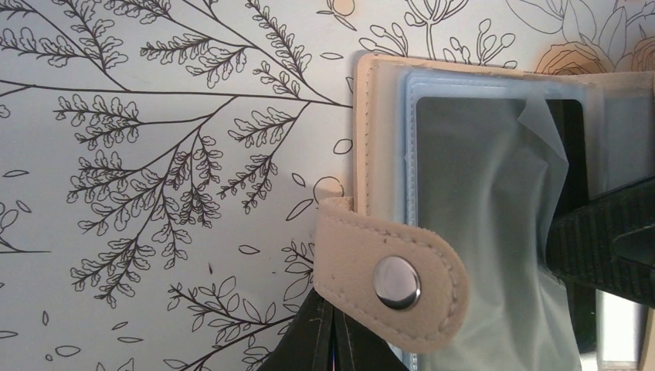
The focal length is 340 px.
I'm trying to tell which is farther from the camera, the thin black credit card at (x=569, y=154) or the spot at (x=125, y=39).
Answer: thin black credit card at (x=569, y=154)
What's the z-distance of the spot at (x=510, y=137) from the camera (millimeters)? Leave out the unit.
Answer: 107
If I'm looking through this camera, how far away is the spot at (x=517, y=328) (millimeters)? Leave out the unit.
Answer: 111
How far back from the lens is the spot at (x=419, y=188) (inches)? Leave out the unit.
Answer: 4.0
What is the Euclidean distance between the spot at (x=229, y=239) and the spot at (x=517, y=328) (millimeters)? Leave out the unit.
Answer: 98
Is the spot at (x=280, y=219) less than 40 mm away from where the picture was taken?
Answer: no
